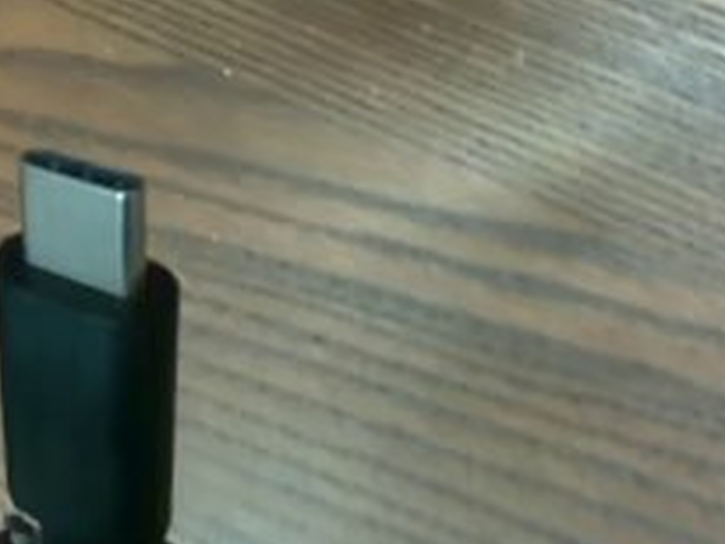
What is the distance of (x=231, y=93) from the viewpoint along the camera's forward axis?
284 millimetres

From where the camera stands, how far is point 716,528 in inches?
10.76

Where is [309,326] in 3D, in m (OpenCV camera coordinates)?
(-0.014, 0.013, 0.286)

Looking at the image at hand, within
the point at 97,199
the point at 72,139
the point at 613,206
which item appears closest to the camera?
the point at 97,199

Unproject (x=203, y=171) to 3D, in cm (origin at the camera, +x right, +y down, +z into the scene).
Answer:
(-4.0, -2.5, 28.7)

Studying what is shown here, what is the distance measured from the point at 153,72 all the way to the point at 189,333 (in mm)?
67

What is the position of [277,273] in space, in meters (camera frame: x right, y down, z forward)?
(-0.022, 0.000, 0.286)

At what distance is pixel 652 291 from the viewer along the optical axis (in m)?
0.271

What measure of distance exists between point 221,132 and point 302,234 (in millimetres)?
33

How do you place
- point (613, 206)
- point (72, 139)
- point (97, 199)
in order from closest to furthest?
1. point (97, 199)
2. point (613, 206)
3. point (72, 139)

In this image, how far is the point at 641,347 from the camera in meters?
0.273

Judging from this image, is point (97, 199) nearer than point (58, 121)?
Yes

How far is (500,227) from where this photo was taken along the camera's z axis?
10.84 inches

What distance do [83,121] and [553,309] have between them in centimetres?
12.4

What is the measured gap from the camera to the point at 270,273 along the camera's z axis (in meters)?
0.286

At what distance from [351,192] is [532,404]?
6.3 cm

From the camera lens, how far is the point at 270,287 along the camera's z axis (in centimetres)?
28.6

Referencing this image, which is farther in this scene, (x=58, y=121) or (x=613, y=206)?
(x=58, y=121)

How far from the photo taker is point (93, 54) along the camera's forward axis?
0.290 meters

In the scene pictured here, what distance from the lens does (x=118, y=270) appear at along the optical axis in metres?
0.078

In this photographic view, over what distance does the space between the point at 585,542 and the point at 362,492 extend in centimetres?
5.0

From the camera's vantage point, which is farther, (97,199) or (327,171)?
(327,171)
